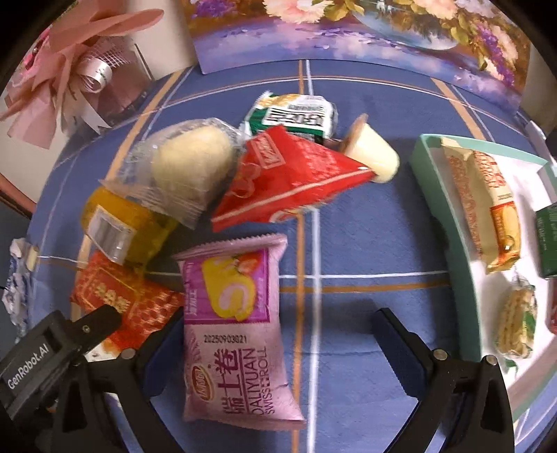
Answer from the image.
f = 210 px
Question: Find the depth of the pink Swiss roll packet located at 237,331. Give it in millimetres.
Answer: ~90 mm.

Question: Estimate the camera's range to the spot at 123,179. Give it in millimetres.
Answer: ~98 mm.

Question: I want to know how far the mint-edged tray located at 437,214 is from the camera. Give it in millimetres.
Answer: ~112 mm.

Question: Measured from the camera, is the spot at 214,296 farther than the spot at 334,284? Answer yes or no.
Answer: No.

Question: The spot at 205,398 vs the spot at 368,331: is the first one nearer the camera? Answer yes or no.
Answer: Yes.

Question: Let me check the distance from the mint-edged tray located at 437,214 to the pink Swiss roll packet located at 237,331. Give it in millimetres.
Answer: ~138 mm.

Question: How far away from the viewer does the spot at 387,409 sit, in millimetres?
Answer: ~89 mm.

Question: Determine whether the spot at 157,336 is located at a distance greater than 120 mm from the camera. Answer yes or no.
Answer: No.

